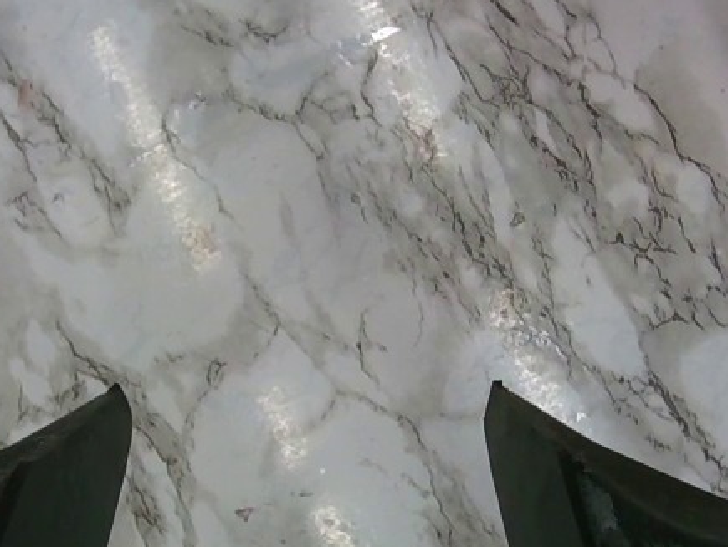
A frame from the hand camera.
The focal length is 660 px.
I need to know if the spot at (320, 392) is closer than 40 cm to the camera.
yes

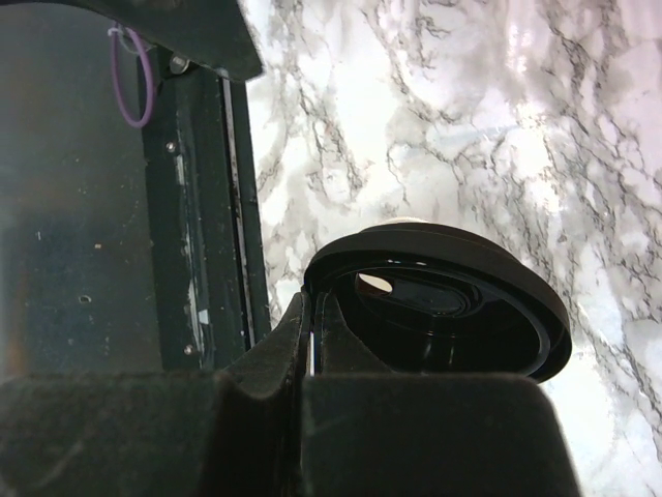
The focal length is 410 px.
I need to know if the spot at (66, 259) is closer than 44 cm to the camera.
no

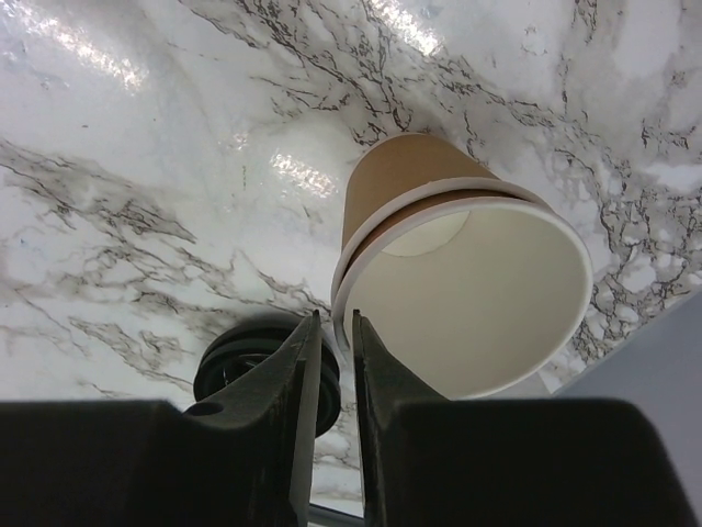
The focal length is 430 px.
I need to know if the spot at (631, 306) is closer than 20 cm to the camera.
no

